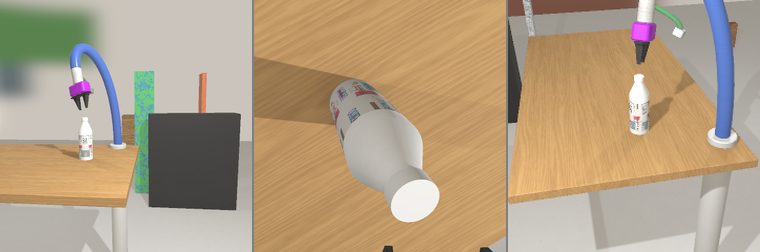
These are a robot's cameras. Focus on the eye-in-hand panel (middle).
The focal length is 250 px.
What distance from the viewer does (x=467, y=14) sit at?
1.021 ft

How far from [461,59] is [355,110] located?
0.612 ft

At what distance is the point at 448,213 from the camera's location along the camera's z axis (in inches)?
17.13

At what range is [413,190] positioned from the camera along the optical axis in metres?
0.144

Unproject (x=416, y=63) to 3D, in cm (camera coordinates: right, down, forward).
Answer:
(4.6, -7.8, 31.7)

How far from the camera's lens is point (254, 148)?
0.984 feet

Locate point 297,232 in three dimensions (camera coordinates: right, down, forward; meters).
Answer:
(-0.120, 0.154, 0.364)

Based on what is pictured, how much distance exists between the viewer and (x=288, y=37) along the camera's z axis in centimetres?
26.5

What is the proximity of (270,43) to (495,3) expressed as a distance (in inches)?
10.57

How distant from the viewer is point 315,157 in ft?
1.071

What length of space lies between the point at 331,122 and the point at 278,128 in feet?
0.208

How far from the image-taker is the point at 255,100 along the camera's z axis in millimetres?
279

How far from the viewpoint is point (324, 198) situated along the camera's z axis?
0.355m

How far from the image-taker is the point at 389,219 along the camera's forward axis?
0.403 metres

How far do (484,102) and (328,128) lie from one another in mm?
223

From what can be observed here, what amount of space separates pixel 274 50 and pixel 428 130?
8.69 inches

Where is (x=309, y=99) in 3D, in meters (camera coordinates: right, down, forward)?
(-0.083, -0.031, 0.296)
